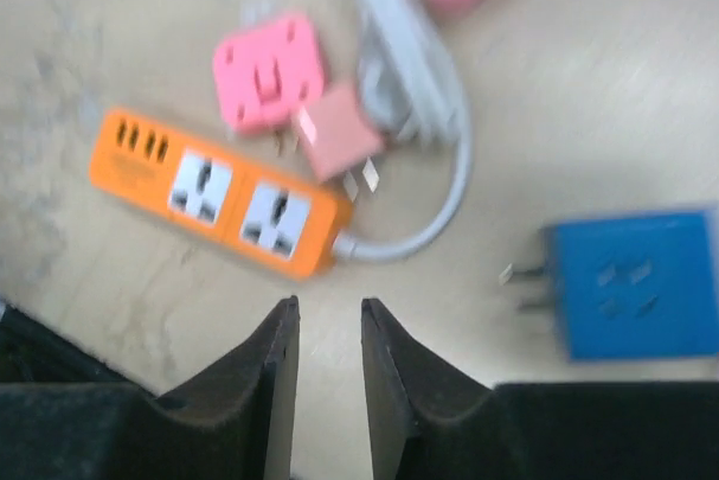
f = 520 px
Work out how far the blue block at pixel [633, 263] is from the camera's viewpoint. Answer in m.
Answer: About 0.204 m from the camera.
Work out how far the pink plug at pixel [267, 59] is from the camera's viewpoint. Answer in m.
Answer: About 0.297 m from the camera.
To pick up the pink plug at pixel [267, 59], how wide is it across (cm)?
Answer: I'd put it at 6.5 cm.
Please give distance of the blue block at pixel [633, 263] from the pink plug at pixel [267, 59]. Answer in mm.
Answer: Close to 215 mm.
